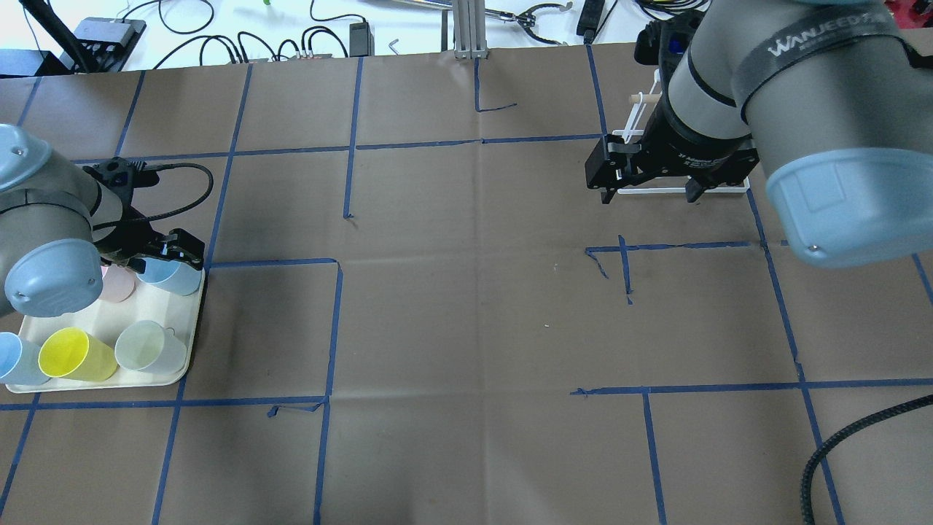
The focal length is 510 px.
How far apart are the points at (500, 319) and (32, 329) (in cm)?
79.7
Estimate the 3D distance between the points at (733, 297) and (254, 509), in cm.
80.5
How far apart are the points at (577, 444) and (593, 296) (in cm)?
23.5
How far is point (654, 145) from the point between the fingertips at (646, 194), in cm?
13.4
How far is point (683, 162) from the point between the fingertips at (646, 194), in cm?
13.6
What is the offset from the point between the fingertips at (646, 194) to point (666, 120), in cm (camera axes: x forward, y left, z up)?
-15.4, 3.9, 3.7
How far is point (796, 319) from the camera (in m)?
0.807
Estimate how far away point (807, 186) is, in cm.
24.9
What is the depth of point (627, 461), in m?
0.737
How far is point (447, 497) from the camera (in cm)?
72.9
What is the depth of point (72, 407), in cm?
81.4
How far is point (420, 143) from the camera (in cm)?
98.8
